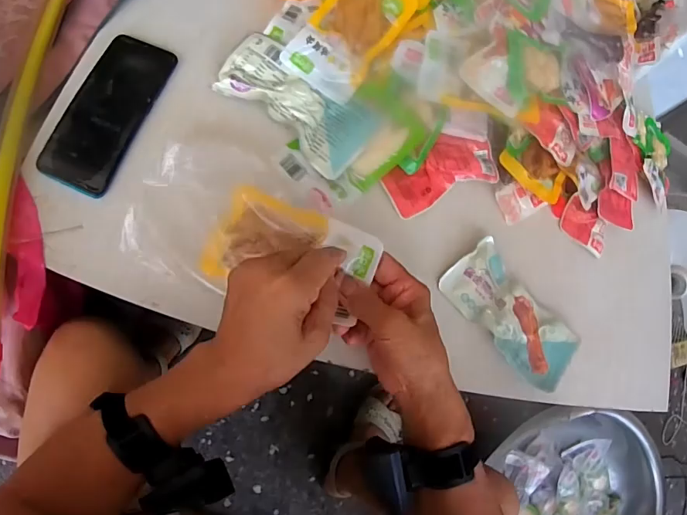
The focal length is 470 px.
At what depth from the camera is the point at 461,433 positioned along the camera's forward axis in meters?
0.35

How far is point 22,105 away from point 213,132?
19.5cm

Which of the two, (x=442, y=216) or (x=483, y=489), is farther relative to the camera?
(x=442, y=216)

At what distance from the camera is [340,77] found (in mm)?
443

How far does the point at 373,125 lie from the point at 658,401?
0.52 m

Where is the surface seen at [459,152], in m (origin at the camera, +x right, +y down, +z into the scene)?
(0.121, -0.108, 0.475)

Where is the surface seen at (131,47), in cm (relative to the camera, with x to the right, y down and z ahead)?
(-21.4, -20.0, 40.0)

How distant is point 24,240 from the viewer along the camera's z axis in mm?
337

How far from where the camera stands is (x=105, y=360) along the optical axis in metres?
0.32

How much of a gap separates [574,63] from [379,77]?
23.6 cm

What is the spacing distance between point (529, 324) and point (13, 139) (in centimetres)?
52.4

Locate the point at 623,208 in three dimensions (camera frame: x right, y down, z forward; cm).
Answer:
(35.6, -5.3, 52.6)

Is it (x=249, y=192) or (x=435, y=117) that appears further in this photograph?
(x=435, y=117)

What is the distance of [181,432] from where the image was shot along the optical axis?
0.955 feet

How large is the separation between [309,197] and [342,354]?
136 millimetres

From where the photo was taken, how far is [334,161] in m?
0.44

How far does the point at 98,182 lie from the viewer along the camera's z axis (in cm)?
36.3

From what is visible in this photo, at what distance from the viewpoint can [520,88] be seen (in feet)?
1.50

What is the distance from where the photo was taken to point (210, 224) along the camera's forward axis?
37.3 centimetres

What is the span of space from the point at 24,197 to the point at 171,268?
153mm

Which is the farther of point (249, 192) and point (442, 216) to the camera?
point (442, 216)
